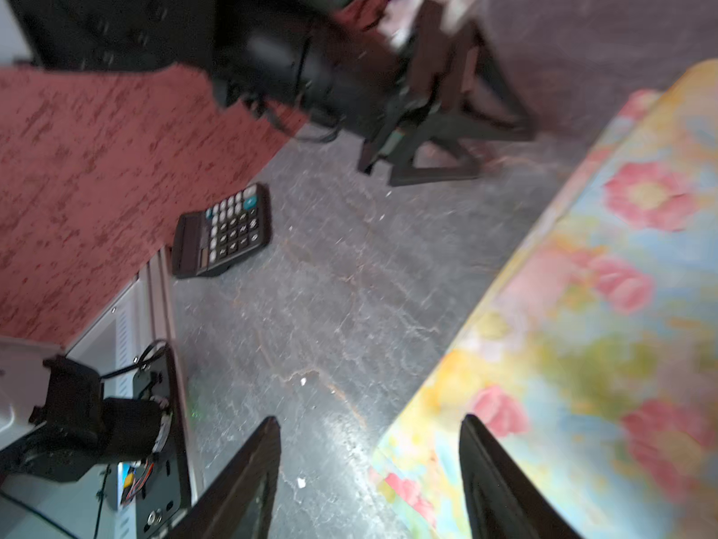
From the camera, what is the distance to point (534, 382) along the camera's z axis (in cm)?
19.4

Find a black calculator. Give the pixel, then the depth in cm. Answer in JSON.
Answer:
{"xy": [223, 230], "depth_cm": 44.7}

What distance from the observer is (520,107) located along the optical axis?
197 mm

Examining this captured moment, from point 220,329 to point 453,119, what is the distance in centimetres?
36.8

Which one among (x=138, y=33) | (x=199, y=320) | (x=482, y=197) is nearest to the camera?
(x=138, y=33)

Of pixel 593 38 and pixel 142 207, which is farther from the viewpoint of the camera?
pixel 142 207

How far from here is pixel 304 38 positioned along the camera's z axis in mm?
168

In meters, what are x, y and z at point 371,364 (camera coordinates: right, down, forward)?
(0.012, 0.082, 0.282)

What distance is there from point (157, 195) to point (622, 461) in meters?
0.637

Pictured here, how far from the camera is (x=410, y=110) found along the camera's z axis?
0.563 feet

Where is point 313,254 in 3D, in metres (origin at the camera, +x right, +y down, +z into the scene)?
(-0.056, -0.017, 0.371)

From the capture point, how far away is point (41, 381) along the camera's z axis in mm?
273

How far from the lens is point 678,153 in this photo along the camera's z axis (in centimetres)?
19.9

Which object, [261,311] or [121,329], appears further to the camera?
[121,329]

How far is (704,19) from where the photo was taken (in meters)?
0.248

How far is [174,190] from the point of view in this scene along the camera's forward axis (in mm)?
523

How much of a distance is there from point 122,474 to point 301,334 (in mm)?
269

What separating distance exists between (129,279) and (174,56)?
572 mm
